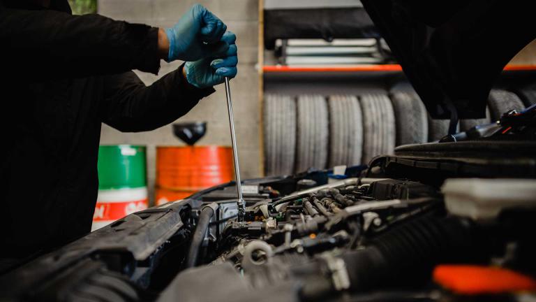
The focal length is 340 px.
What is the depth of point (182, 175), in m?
2.53
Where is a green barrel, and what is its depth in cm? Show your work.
Position in the image: (121, 166)
Edge pixels: (98, 169), (146, 163)
Size in pixels = √((146 - 98)² + (169 - 163)²) = 48 px
Real size ≈ 34.1 cm
Depth = focal length · real size / size in pixels = 340 · 34.1 / 48 = 241.5 cm
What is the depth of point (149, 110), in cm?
157.0
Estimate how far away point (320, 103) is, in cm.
280.2
